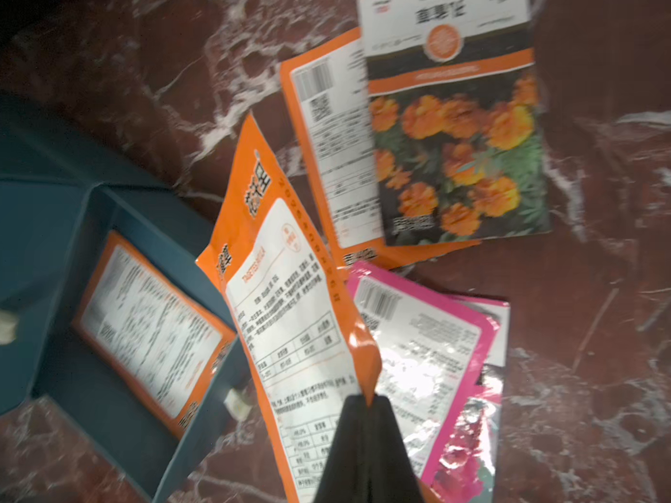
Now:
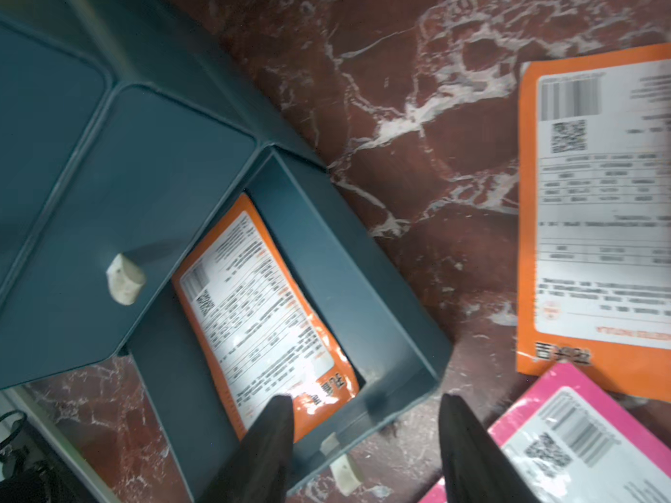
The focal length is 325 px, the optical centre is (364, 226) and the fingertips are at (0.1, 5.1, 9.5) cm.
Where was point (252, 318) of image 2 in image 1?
[150, 328]
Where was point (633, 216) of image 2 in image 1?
[369, 148]
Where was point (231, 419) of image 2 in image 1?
[158, 416]
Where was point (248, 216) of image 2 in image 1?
[122, 248]
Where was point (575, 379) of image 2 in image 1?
[368, 269]
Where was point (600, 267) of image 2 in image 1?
[362, 190]
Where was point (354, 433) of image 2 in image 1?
[237, 372]
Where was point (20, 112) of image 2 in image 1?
out of view
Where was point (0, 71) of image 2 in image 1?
out of view
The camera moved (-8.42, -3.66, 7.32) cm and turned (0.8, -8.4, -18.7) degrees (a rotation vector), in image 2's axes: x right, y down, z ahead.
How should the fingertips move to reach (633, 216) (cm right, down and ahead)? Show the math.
In image 1: (369, 148)
Lens distortion: small
Without the rotation = (369, 148) rotated by (-0.8, 8.4, 18.7) degrees = (441, 165)
Disparity in x = 441 - 633 = -192 px
Pixels from centre = 441 - 364 = 77 px
Depth = (focal length * move right - pixels from centre * move ahead) / disparity = (325 * (-8.42) - 77 * 7.32) / (-192) = (-2736.5 - 563.64) / (-192) = -3300.14 / (-192) = 17.2 cm
Right of the camera = (x - centre x) * depth / focal length = (633 - 364) * 17.2 / 325 = 14.2 cm
Down from the camera = (y - centre y) * depth / focal length = (216 - 226) * 17.2 / 325 = -0.5 cm
From the fingertips = (right, down, depth) - fingertips = (14.2, -0.5, 17.2) - (0.1, 5.1, 9.5) = (14.1, -5.6, 7.7) cm
Between the fingers? no
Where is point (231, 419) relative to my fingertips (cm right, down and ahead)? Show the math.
In image 1: (158, 416)
Lens distortion: small
Without the rotation = (158, 416) rotated by (-0.8, 8.4, 18.7) degrees = (173, 342)
Disparity in y = 342 - 419 = -77 px
Pixels from centre = 342 - 226 = 116 px
Depth = (focal length * move down - pixels from centre * move ahead) / disparity = (325 * (-3.66) - 116 * 7.32) / (-77) = (-1189.5 - 849.12) / (-77) = -2038.62 / (-77) = 26.5 cm
Right of the camera ≈ -10.9 cm
Down from the camera ≈ 14.6 cm
From the fingertips = (right, down, depth) - fingertips = (-10.9, 14.6, 26.5) - (0.1, 5.1, 9.5) = (-11.0, 9.5, 17.0) cm
Between the fingers? no
